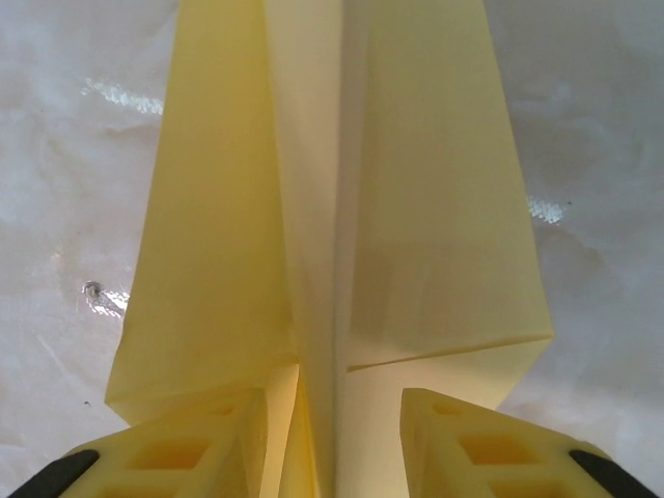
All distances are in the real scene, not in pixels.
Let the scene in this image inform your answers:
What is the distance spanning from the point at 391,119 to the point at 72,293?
0.097 m

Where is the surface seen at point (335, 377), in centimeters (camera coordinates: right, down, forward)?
(0.1, 3.2, 10.7)

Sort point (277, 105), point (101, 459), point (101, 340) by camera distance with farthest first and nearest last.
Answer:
point (101, 340), point (277, 105), point (101, 459)

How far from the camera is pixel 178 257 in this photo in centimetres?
10.2

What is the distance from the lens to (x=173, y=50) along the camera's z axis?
3.65 inches

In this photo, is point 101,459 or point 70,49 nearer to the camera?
point 101,459

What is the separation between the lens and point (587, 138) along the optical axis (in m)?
0.093

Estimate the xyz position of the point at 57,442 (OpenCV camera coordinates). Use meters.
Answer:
(-0.086, 0.059, 0.126)

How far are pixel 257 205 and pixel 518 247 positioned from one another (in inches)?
2.52

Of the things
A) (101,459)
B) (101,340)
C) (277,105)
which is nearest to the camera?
(101,459)

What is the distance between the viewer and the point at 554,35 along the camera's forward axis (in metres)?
0.087

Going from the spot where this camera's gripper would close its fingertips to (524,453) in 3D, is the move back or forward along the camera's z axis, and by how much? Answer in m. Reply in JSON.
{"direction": "back", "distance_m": 0.028}

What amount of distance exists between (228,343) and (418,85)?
77 millimetres

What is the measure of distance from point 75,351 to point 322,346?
73 mm

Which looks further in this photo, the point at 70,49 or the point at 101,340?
the point at 101,340

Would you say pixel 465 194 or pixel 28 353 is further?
pixel 28 353

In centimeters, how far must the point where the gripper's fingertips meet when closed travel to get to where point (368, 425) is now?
2.5

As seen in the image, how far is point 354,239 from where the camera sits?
0.324ft

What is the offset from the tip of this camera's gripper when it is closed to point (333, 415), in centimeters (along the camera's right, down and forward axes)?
(0.0, 0.8, 1.5)

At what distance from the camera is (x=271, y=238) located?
0.100m

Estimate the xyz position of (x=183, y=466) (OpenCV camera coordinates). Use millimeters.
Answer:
(-26, 37, 71)

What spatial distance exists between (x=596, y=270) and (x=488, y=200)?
0.111 ft

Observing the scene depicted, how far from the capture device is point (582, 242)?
99 mm

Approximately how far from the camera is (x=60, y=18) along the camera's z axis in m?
0.092

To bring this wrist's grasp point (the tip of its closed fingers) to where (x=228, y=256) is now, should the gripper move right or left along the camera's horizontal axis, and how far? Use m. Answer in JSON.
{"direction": "left", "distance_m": 0.026}

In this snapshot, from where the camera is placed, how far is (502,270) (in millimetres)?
100
